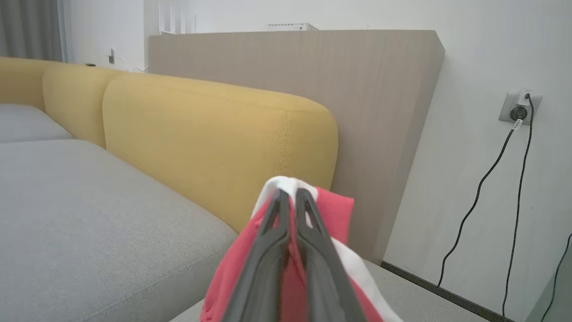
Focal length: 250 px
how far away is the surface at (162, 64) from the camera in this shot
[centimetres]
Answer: 140.3 cm
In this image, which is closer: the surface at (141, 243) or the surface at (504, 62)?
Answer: The surface at (141, 243)
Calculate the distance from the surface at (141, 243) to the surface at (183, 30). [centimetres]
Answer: 148.6 cm
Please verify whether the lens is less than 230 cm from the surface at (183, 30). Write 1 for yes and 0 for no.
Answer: 1
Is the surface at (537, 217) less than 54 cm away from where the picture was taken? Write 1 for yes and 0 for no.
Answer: 0
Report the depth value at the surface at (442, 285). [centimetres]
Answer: 91.4 cm
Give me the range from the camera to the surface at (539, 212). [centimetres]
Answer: 72.2 cm
